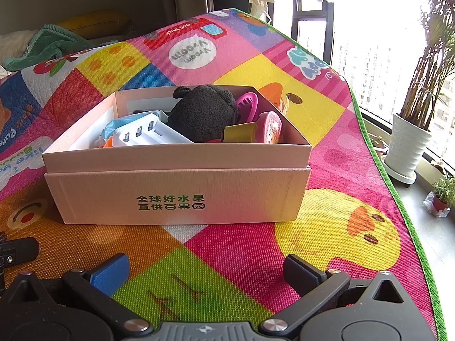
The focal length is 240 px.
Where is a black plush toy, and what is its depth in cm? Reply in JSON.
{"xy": [206, 108], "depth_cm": 22.8}
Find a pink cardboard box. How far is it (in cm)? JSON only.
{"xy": [208, 183], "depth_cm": 16.1}
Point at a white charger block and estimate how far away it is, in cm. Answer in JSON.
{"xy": [147, 130], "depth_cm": 19.5}
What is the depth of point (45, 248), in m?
0.16
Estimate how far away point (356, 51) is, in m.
1.62
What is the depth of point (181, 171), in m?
0.15
